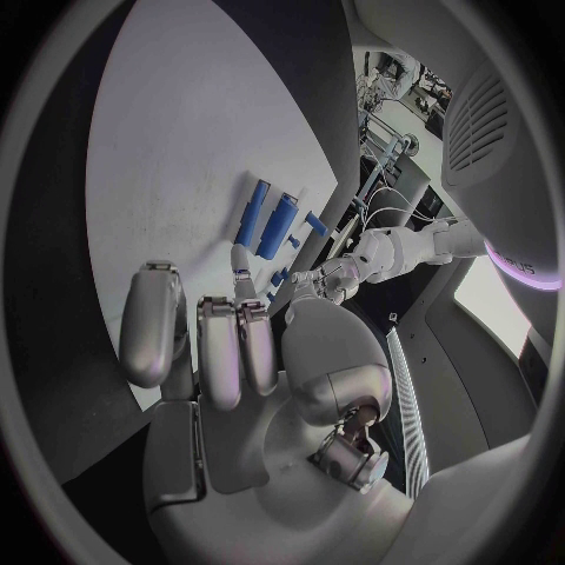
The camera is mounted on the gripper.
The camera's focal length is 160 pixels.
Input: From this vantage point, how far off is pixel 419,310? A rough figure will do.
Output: 2270mm.
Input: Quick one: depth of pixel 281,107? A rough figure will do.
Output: 102mm.
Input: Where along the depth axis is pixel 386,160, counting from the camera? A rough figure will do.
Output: 1066mm.
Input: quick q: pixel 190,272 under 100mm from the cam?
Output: No.
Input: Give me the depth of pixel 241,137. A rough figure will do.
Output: 96mm.
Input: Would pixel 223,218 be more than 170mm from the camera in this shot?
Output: No.
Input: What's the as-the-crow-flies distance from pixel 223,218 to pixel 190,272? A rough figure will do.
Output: 51mm.
